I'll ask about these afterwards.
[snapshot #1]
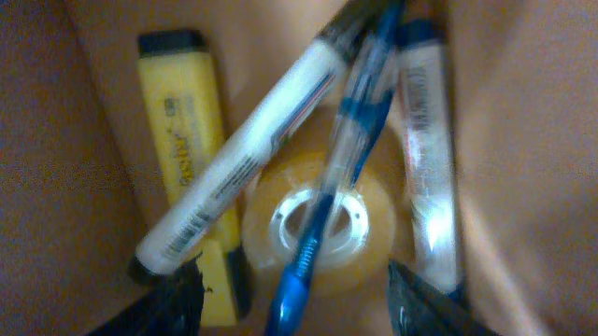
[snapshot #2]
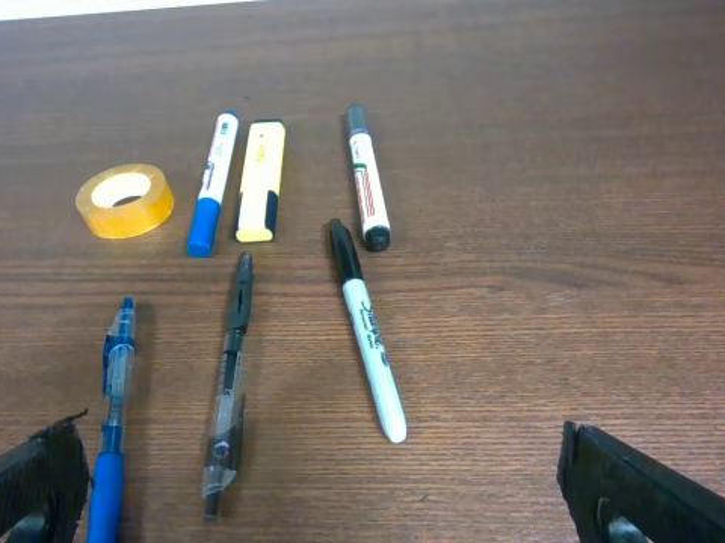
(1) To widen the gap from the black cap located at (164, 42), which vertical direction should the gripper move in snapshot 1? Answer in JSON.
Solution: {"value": "down"}
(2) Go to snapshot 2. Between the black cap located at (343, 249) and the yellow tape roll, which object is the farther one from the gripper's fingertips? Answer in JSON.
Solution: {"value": "yellow tape roll"}
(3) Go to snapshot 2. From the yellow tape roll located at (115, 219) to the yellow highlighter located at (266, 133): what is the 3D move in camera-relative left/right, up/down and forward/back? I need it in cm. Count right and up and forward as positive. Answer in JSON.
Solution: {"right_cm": 8.8, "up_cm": 6.6, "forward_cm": 4.7}
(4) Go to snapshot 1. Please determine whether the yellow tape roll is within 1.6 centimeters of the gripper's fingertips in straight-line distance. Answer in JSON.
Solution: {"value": false}
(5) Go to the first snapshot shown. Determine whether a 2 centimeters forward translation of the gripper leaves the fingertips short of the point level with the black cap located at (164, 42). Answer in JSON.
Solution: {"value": true}
